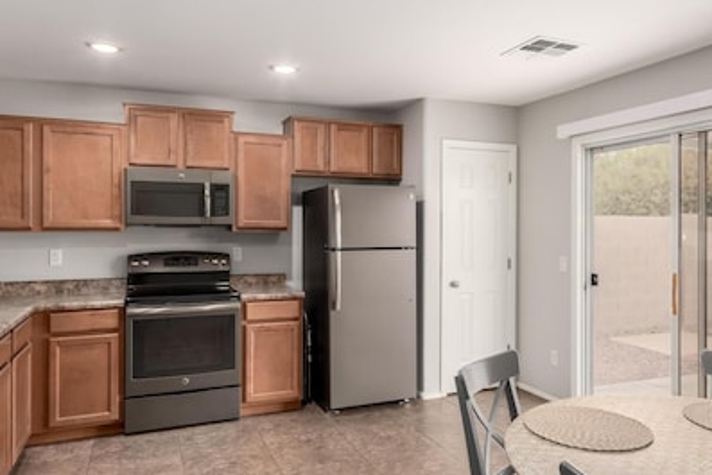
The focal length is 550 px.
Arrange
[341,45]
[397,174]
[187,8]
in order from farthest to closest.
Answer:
1. [397,174]
2. [341,45]
3. [187,8]

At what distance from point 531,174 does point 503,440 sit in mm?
3216

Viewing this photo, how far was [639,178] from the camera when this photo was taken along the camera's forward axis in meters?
3.71

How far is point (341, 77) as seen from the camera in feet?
12.5

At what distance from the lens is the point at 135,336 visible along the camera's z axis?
3722 millimetres

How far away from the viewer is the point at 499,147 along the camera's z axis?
464 centimetres

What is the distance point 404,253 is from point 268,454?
1728 millimetres

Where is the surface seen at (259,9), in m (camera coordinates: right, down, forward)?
(-0.47, -1.10, 2.61)

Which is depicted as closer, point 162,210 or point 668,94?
point 668,94

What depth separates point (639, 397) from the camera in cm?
205

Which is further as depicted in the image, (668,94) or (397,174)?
(397,174)

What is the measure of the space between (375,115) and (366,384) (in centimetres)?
235

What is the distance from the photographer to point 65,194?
12.7 feet

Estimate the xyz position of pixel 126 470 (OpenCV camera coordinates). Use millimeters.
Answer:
(-1318, 1337, 3257)

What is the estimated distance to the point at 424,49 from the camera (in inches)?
125

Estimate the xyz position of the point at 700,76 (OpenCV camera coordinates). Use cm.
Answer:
(201, -95, 309)

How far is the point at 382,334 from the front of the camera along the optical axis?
424 cm

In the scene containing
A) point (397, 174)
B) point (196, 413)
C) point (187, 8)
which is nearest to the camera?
point (187, 8)

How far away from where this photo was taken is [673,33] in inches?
111

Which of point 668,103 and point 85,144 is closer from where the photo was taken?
point 668,103

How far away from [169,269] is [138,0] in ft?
7.12

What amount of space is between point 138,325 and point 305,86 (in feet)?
6.73

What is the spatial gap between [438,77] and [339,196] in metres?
1.11
